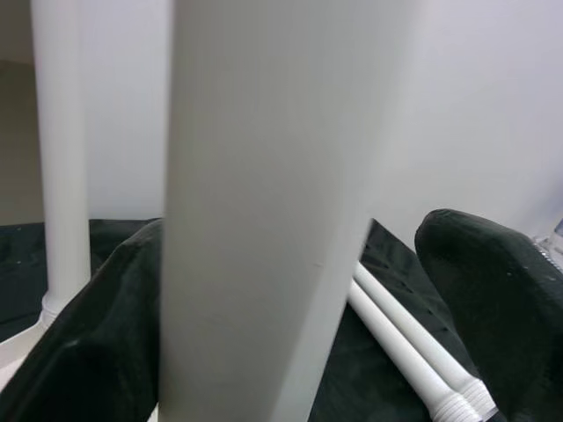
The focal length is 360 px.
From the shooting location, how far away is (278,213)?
56mm

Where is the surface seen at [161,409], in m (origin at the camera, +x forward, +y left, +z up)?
(0.069, 0.024, -0.039)

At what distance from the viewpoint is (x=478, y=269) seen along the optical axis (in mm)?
72

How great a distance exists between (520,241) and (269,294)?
49 millimetres

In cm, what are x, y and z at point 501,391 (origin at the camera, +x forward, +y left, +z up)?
(6.4, -4.0, -3.3)

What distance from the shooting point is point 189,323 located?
0.208ft

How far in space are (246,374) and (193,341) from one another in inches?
0.46

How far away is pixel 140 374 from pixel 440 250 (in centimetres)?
7.0

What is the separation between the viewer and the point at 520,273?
2.45 inches

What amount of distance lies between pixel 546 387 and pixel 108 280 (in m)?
0.07

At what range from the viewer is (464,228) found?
7.9cm

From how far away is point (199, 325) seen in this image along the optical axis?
6.3 centimetres

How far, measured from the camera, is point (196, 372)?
2.56 inches

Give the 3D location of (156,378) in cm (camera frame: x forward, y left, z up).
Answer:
(6.4, 2.3, -3.1)

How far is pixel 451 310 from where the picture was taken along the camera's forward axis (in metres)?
0.08

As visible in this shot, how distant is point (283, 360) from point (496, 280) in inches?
1.71

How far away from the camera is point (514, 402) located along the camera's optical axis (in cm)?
6.2

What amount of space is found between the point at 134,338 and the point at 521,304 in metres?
0.07
